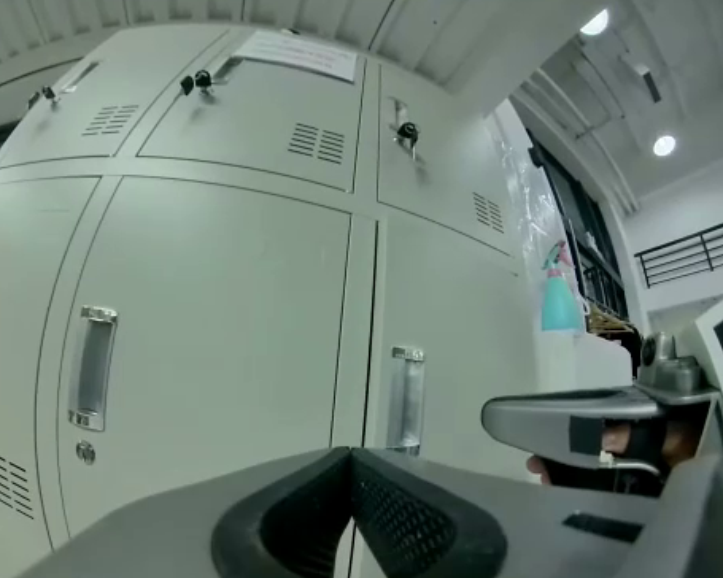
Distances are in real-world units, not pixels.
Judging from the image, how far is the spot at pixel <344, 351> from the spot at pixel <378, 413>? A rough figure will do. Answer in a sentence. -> Taking depth into account, the spot at pixel <344, 351> and the spot at pixel <378, 413> are 68mm apart.
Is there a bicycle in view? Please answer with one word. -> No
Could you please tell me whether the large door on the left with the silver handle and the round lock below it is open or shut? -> That door is shut.
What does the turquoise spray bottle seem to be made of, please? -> Plastic
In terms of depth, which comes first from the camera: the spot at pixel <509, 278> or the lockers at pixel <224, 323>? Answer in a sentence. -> The spot at pixel <509, 278> and the lockers at pixel <224, 323> differ in depth, and the closer of them is the lockers at pixel <224, 323>.
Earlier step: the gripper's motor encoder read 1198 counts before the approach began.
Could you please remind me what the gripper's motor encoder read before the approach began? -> The gripper's motor encoder read 1198 counts.
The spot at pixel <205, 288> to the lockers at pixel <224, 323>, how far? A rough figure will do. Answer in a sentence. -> The vector from the spot at pixel <205, 288> to the lockers at pixel <224, 323> has a length of 37mm.
